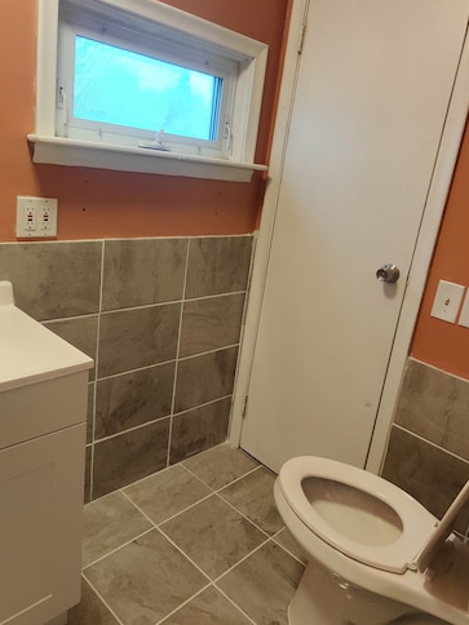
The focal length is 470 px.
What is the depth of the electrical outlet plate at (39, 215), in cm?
132.7
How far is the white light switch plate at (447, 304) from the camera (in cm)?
145.4
